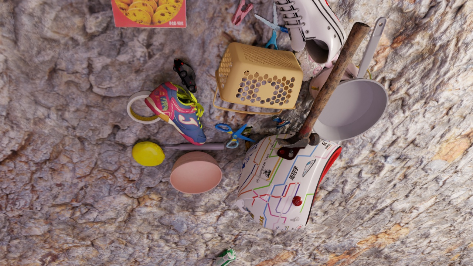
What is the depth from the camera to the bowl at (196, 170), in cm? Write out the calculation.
Edge pixels: (170, 175), (222, 175)
Actual size across the view ≈ 15.5 cm
Size in the image = 222 - 170 = 52 px
Focal length ≈ 340 px
Depth = focal length × actual size / size in the image = 340 × 15.5 / 52 = 101.3 cm
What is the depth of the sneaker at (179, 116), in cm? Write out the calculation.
Edge pixels: (148, 95), (205, 140)
Actual size across the view ≈ 18.2 cm
Size in the image = √((205 - 148)² + (140 - 95)²) = 73 px
Depth = focal length × actual size / size in the image = 340 × 18.2 / 73 = 84.8 cm
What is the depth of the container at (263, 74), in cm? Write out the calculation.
Edge pixels: (215, 75), (303, 75)
Actual size across the view ≈ 20.8 cm
Size in the image = 303 - 215 = 88 px
Depth = focal length × actual size / size in the image = 340 × 20.8 / 88 = 80.4 cm
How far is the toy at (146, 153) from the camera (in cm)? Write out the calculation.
Edge pixels: (131, 154), (164, 154)
Actual size across the view ≈ 9.3 cm
Size in the image = 164 - 131 = 33 px
Depth = focal length × actual size / size in the image = 340 × 9.3 / 33 = 95.8 cm
